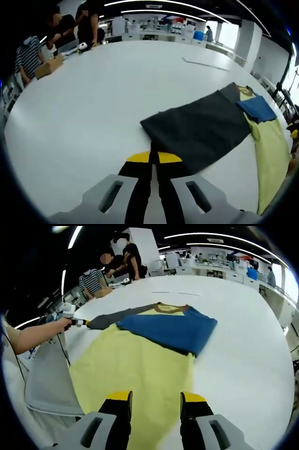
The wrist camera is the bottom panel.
1. Judging from the image, how far is the point at column 179, row 376 from the yellow shirt @ column 135, row 361? (in mm)
roughly 101mm
2. How far is the yellow shirt @ column 135, row 361 from me, looking through this camera? (in mm)
Somewhere near 213mm.
3. For the point at column 83, row 309 and the point at column 82, row 341, whose distance to the camera is larger?
The point at column 83, row 309, it's more distant.
4. How far into the scene is the point at column 153, row 367, counting from the camera? (in mm)
It's about 193mm away.
5. Give me the range from the camera to the point at column 97, row 327. (in mm)
I'd estimate 397mm.
